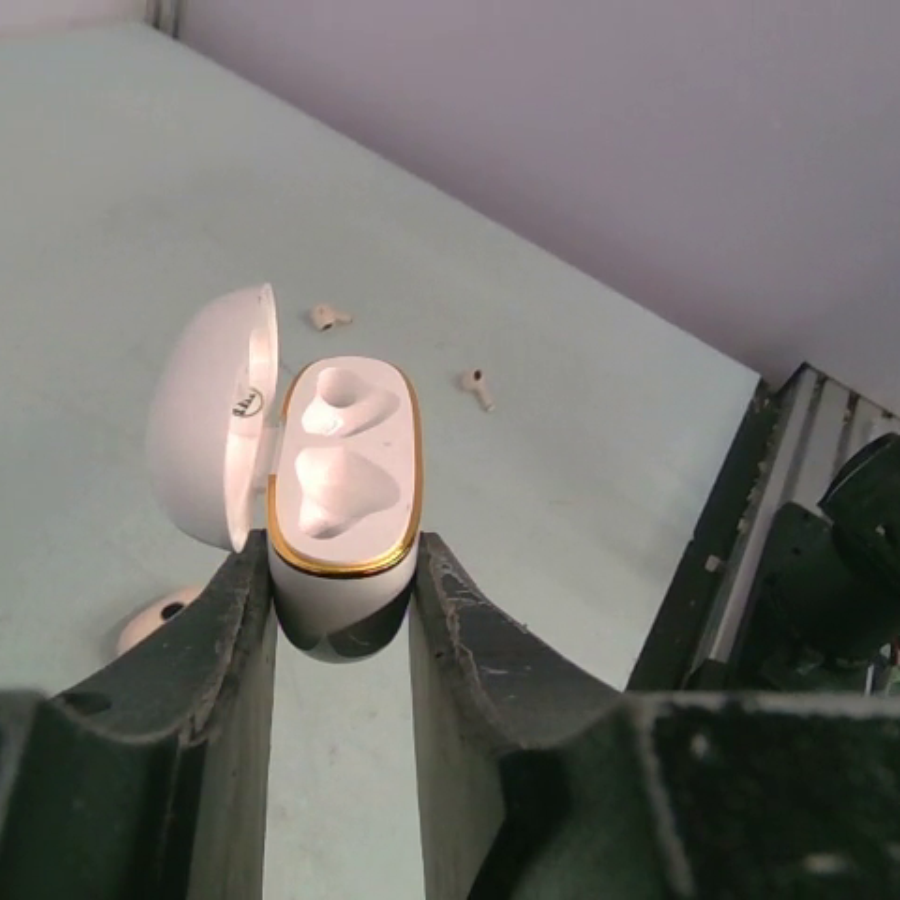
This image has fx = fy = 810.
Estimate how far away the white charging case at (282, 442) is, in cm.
12.0
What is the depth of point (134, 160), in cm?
63.0
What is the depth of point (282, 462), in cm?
12.2
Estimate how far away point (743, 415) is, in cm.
63.4
